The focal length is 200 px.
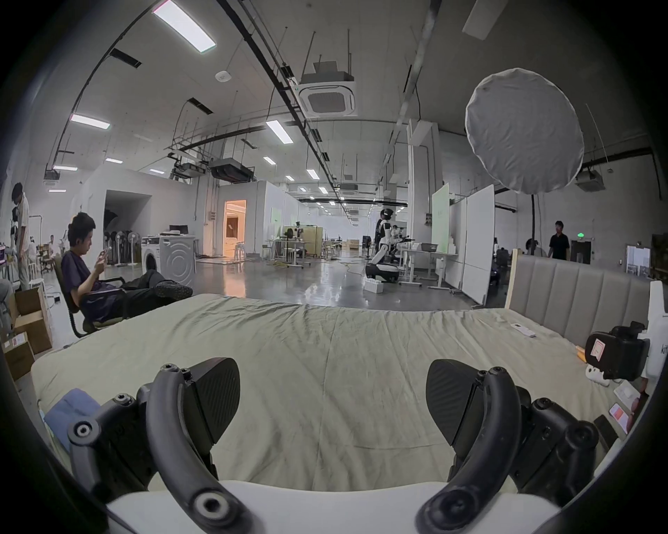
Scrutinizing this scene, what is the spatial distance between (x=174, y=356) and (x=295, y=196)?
827.5 cm

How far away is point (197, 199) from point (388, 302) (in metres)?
7.481

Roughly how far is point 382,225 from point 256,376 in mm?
4022

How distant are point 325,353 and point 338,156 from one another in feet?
26.881

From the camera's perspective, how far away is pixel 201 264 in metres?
5.249

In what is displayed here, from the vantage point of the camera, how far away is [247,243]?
6.935m

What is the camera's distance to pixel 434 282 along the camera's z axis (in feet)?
13.594

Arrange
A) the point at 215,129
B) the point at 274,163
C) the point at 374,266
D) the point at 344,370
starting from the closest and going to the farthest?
1. the point at 344,370
2. the point at 374,266
3. the point at 215,129
4. the point at 274,163

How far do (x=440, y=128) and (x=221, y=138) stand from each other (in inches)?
276.55

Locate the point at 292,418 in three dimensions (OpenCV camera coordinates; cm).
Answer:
(-8.4, 30.1, 31.6)

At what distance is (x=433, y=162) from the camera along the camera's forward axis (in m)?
5.323

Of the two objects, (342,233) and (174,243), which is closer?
(174,243)

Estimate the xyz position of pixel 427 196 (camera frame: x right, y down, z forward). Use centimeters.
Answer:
(286.9, -221.3, 543.9)

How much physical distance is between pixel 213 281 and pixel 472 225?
198.38 inches

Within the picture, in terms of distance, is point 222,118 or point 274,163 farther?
point 274,163

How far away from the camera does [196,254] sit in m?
6.167

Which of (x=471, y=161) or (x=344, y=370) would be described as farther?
(x=471, y=161)

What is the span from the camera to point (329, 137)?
633.6cm

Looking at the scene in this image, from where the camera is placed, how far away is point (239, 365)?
0.469 meters

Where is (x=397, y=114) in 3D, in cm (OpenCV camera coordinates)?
(196.4, -476.9, 477.1)

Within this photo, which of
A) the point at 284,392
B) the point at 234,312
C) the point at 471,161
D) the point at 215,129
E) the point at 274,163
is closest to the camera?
the point at 284,392

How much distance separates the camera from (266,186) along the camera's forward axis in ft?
22.121

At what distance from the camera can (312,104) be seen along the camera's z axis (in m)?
2.716
